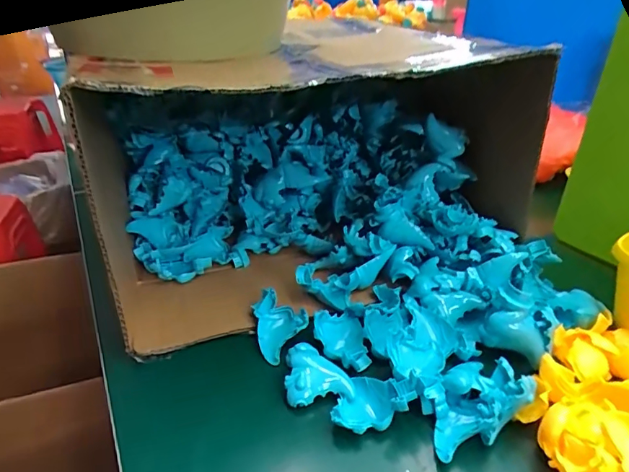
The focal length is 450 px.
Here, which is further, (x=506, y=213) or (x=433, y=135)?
(x=433, y=135)

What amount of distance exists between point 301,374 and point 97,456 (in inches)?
24.92

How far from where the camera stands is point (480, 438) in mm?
345

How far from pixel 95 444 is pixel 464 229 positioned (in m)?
0.733

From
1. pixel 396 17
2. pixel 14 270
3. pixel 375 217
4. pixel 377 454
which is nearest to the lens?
pixel 377 454

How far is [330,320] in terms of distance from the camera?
44.5cm

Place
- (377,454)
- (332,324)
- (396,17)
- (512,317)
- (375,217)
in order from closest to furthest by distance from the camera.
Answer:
(377,454), (512,317), (332,324), (375,217), (396,17)

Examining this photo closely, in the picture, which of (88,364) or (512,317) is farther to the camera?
(88,364)

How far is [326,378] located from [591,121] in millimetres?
463

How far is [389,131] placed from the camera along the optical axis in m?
0.637

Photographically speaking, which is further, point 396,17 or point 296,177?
point 396,17

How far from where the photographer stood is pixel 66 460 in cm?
79.5

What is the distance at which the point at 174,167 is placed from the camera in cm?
58.2

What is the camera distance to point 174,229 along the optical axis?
1.868 feet

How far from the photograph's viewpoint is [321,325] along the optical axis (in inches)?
17.20

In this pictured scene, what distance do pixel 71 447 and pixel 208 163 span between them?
57.2 cm

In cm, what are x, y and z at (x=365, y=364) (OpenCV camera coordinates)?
(4.7, 11.7, 41.6)

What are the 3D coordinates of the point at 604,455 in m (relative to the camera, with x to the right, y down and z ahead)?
(0.183, 0.139, 0.287)

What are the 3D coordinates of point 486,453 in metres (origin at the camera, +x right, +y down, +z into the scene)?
(0.133, 0.168, 0.350)

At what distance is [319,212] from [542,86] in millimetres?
301

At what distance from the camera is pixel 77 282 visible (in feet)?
3.656

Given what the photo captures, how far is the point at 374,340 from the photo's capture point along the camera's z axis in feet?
1.408

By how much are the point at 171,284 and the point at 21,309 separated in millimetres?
835
